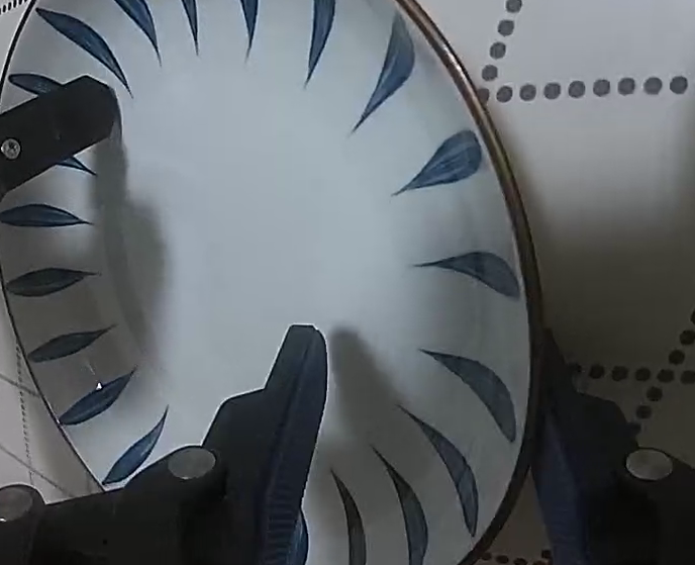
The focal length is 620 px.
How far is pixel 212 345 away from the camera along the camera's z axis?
0.157 metres

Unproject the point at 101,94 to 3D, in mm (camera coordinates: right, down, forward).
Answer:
(-67, -48, 153)

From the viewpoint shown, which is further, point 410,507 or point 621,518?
point 410,507

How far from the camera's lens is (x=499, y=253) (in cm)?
10.5

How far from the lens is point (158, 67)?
0.462 ft

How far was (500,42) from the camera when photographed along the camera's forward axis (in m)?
0.097

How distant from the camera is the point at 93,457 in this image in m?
0.195

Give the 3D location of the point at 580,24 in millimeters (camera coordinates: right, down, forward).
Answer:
(37, -41, 89)

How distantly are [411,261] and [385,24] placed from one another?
1.70 inches

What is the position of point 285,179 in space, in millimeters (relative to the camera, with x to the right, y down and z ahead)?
(-13, -21, 127)

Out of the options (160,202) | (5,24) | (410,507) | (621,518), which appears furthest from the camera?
(5,24)

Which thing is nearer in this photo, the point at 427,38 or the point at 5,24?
the point at 427,38

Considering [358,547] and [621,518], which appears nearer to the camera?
[621,518]

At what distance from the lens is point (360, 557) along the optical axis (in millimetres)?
145

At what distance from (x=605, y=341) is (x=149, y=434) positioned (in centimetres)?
13.8

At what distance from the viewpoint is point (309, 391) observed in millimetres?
105

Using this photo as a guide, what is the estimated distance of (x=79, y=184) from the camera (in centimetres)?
17.1

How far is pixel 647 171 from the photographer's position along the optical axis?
0.090m

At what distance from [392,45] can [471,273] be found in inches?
1.66

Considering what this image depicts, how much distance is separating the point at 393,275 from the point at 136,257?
0.271 feet

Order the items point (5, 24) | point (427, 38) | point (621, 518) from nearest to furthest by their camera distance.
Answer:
point (621, 518)
point (427, 38)
point (5, 24)

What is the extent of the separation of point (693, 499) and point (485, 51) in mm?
78

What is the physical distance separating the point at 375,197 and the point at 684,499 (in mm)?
75
